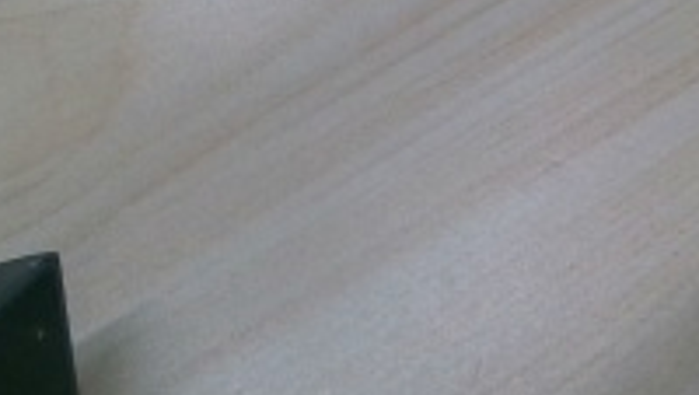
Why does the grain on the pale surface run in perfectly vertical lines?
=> The grain does not run vertically; it runs diagonally, rising from the left towards the right.
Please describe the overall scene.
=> The photo shows a close, slightly blurry view of a pale surface with a wood-like grain running diagonally. Part of a dark object enters at one edge, and the rest of the surface appears empty.
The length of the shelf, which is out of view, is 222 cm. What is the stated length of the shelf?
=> The stated length of the shelf is 222 cm.
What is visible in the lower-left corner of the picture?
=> It is a dark, nearly black object with an angular top corner, which may be part of the gripper.
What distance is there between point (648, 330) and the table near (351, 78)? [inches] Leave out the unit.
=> 2.4
